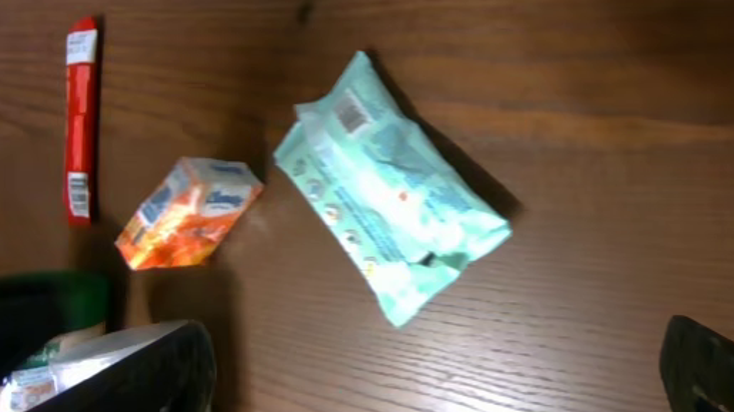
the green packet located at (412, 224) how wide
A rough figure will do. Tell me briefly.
The green packet located at (412, 224) is roughly 72 mm across.
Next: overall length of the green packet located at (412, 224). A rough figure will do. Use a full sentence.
The longest measurement of the green packet located at (412, 224) is around 129 mm.
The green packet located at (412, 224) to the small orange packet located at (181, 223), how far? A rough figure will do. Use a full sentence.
The distance of the green packet located at (412, 224) from the small orange packet located at (181, 223) is about 133 mm.
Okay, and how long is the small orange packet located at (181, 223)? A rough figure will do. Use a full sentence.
A ruler laid along the small orange packet located at (181, 223) would read about 79 mm.
